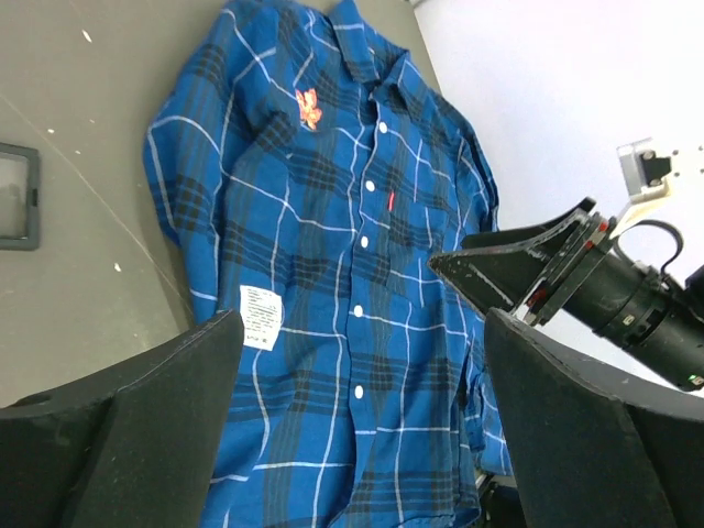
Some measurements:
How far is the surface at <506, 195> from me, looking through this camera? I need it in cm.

Maybe 73.9cm.

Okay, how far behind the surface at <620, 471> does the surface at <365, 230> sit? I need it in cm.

By about 44.7cm.

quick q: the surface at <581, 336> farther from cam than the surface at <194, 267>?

Yes

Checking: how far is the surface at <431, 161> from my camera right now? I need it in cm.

Approximately 64.3cm.

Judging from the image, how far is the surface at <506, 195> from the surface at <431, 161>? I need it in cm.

That's roughly 17.8cm.

